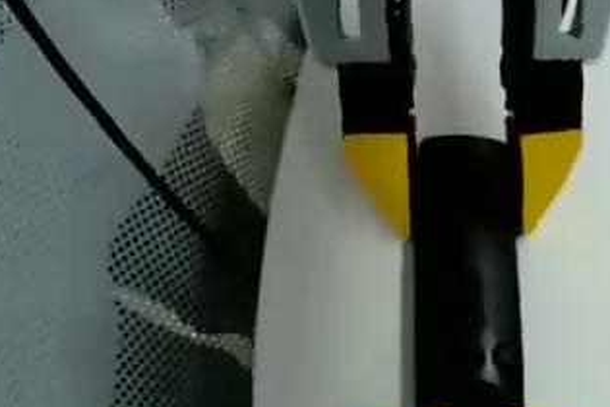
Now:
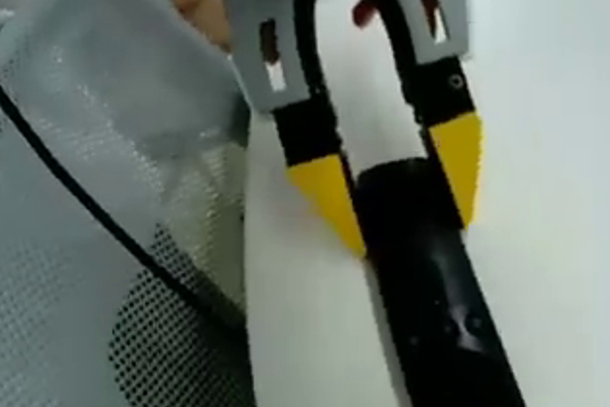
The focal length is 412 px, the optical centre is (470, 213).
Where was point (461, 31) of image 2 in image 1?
[598, 31]
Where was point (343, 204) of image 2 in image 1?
[397, 181]
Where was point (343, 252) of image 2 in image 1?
[384, 227]
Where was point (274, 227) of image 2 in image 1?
[312, 172]
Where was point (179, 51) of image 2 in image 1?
out of view
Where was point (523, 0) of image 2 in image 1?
out of view
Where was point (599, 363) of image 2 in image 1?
out of view
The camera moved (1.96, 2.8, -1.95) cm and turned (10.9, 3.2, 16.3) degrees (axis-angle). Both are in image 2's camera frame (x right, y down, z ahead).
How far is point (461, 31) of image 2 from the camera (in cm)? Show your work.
Match in image 1: (598, 31)
Lens distortion: too large to triangulate
Depth by eye ≈ 14.4 cm
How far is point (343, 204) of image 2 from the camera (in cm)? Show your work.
Match in image 1: (397, 181)
Lens distortion: small
With the camera's turn undone = (397, 181) rotated by (-10.9, -3.2, -16.3) degrees = (378, 284)
Disparity in y = 284 − 204 = 80 px
Pixels from centre = 284 − 213 = 71 px
Depth = (focal length × move down − pixels from centre × move ahead) / disparity = (412 × 2.8 − 71 × (-1.95)) / 80 = (1153.6 − (-138.45)) / 80 = 1292.05 / 80 = 16.2 cm
